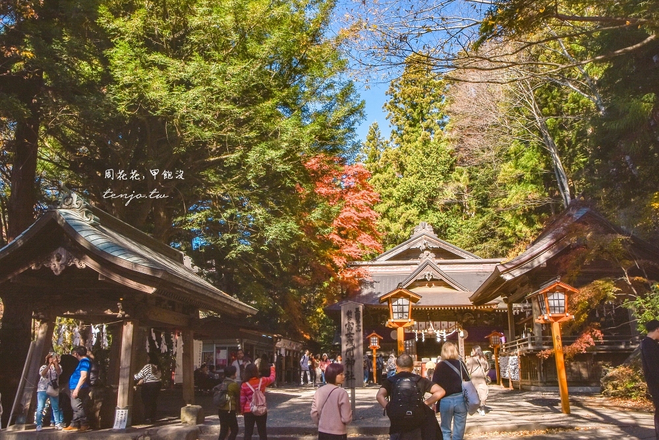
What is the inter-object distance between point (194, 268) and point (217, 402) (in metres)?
7.40

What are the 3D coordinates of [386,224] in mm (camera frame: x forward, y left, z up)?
(37594, -4062, -329)

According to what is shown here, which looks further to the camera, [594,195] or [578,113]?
[578,113]

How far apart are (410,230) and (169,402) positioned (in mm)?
24774

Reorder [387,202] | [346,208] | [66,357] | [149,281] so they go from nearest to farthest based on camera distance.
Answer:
[149,281] < [66,357] < [346,208] < [387,202]

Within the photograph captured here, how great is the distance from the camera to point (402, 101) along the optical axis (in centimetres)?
4319

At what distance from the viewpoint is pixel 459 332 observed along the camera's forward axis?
2208 cm

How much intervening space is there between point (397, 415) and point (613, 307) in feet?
45.1

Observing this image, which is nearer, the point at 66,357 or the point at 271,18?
the point at 66,357

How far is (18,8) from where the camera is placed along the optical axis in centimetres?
1176

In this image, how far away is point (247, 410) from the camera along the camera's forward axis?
6738 mm

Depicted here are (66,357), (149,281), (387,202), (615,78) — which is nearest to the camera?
(149,281)

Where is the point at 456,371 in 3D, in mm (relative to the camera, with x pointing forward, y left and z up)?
(5996, -1442, -1715)

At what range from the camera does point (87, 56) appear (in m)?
13.8

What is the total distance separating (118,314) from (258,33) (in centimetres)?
1003

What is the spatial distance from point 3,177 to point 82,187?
2.20 m

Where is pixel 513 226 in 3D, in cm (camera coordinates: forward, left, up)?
(3002, -1044, -37)

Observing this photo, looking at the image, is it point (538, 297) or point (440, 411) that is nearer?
point (440, 411)

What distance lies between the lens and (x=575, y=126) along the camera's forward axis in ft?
78.3

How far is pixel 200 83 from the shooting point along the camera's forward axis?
47.1 ft

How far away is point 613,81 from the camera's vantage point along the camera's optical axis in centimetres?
1466

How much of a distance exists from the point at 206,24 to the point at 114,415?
10.5 metres

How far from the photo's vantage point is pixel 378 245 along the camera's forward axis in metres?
26.8
